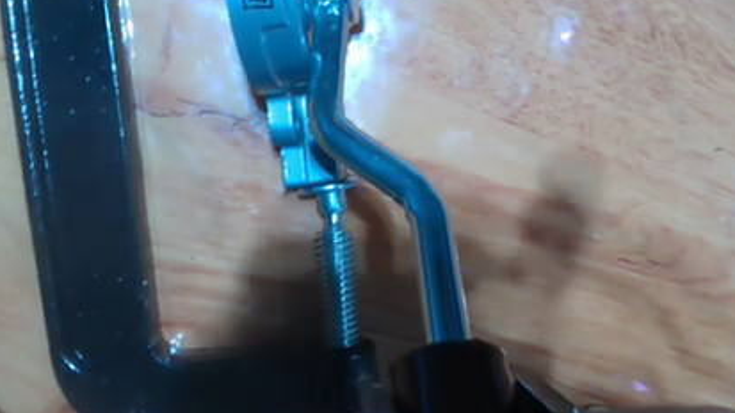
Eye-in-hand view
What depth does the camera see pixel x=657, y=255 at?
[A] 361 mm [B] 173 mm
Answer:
A
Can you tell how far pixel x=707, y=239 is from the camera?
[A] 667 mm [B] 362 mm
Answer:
B
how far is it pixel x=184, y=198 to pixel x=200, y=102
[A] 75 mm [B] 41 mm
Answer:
B
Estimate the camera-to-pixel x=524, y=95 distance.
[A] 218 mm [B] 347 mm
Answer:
B
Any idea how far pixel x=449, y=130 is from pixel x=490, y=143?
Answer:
18 mm.
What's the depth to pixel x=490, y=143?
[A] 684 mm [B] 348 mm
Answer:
B
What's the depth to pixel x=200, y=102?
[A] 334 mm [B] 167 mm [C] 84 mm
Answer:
A
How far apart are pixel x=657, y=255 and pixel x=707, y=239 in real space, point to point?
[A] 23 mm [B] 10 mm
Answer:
A
